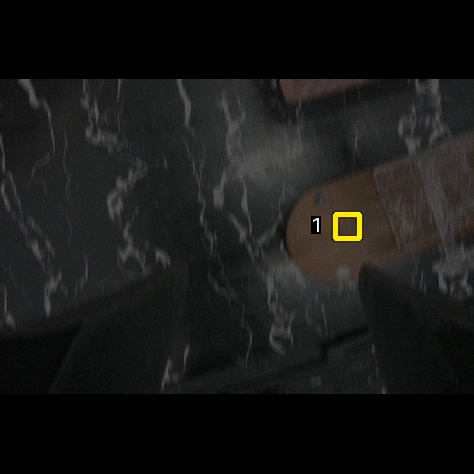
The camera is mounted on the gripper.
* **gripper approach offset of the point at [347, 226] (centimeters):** 11.3
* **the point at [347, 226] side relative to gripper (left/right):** right
